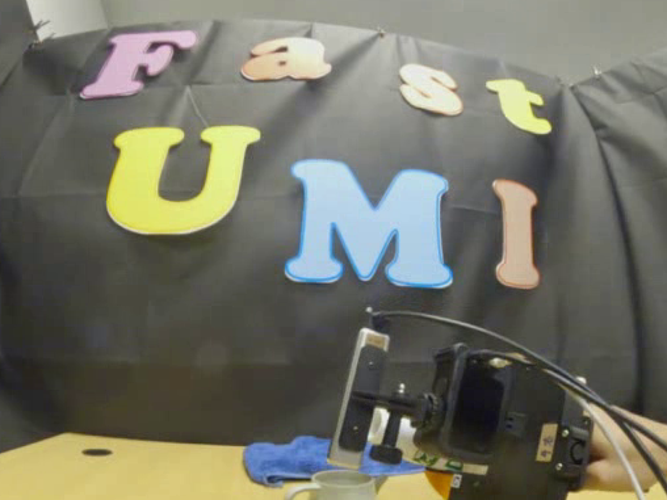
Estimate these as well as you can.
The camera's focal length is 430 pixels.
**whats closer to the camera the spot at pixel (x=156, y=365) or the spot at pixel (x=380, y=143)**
spot at pixel (x=156, y=365)

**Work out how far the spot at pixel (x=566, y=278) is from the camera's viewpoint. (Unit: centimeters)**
100.9

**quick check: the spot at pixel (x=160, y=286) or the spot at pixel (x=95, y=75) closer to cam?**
spot at pixel (x=160, y=286)

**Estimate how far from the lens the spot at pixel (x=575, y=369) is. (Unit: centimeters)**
91.4

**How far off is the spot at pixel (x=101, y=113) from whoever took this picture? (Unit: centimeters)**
93.7

